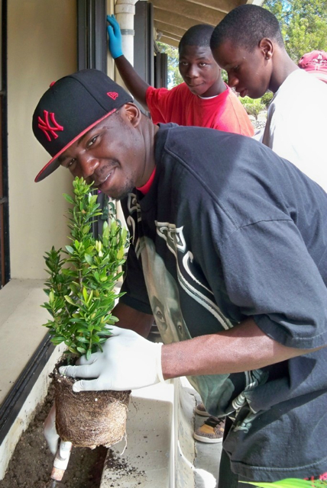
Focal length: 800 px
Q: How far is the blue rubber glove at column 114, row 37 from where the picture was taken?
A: About 3.27 m
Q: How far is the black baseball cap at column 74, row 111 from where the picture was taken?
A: About 1.65 m
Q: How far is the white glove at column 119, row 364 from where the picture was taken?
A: About 1.67 m
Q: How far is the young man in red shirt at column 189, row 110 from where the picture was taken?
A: About 3.04 m
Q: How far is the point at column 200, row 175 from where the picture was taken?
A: About 1.58 m
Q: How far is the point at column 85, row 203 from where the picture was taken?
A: About 1.81 m
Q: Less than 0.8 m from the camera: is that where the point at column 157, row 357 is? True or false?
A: False
